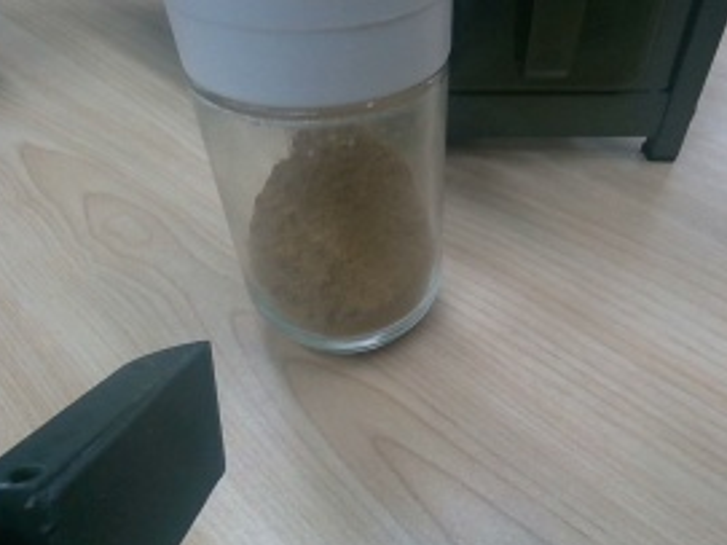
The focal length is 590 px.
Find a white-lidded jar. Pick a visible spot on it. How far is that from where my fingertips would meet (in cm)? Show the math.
Where the fingertips would meet: at (487, 355), depth ~ 11.2 cm
White-lidded jar: at (317, 73), depth ~ 11.7 cm
Forward = object depth - fingertip depth = 11.7 - 11.2 = 0.5 cm
Right of the fingertips ~ -3.4 cm
Down from the fingertips ~ -5.6 cm
Straight-line distance = sqrt(forward**2 + right**2 + down**2) = sqrt(0.5**2 + (-3.4)**2 + (-5.6)**2) = 6.6 cm
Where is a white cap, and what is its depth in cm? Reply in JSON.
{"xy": [274, 52], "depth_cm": 11.3}
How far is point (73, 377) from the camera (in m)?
0.18
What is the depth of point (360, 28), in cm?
11.4
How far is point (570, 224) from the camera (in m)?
0.23
